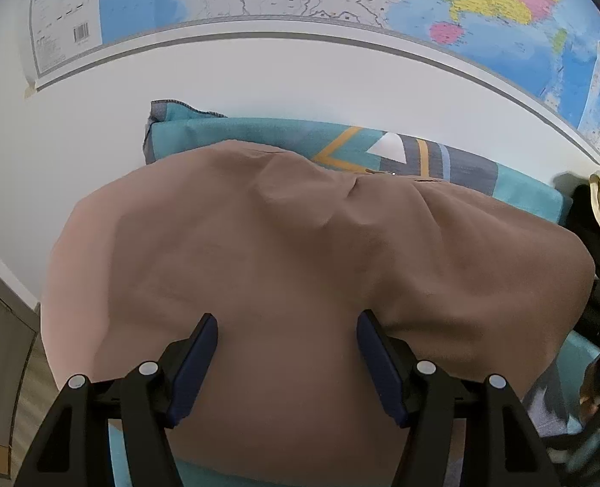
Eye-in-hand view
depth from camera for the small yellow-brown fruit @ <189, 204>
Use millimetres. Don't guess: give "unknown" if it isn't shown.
unknown
Give a pixel on the teal patterned blanket, and its distance along the optical axis in millimetres. Don't guess: give "unknown" if it isn't shown.
<242, 130>, 245 mm
Could you estimate how far point <461, 327> is from the camera (millimetres)?
102
Point <391, 231> and point <106, 157>: which is further from the camera?
point <106, 157>
